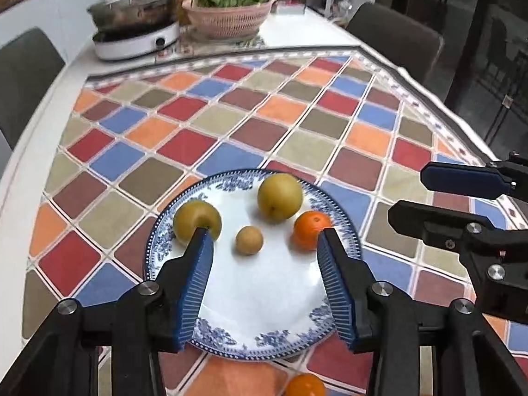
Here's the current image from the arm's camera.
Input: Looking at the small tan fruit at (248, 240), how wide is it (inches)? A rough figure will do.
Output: I'd estimate 1 in.
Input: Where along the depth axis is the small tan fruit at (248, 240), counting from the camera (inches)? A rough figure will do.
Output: I'd estimate 11 in.
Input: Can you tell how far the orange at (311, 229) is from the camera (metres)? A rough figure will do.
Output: 0.27 m.
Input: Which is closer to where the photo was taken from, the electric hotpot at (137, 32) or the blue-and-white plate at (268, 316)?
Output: Looks like the blue-and-white plate.
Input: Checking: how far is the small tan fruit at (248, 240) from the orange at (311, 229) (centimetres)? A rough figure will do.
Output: approx 6 cm
